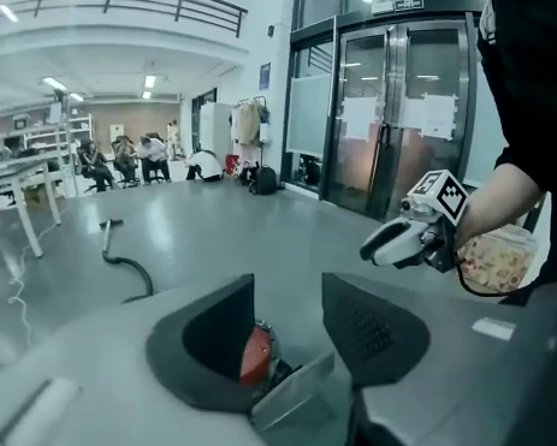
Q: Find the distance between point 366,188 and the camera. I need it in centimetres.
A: 218.7 centimetres, roughly.
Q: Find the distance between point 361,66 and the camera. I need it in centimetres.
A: 161.9 centimetres, roughly.
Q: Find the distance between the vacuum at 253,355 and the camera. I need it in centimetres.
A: 45.3 centimetres, roughly.
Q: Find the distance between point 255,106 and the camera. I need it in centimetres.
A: 248.3 centimetres, roughly.
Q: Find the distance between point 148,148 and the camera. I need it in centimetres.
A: 315.7 centimetres, roughly.
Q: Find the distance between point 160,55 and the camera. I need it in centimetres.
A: 212.7 centimetres, roughly.
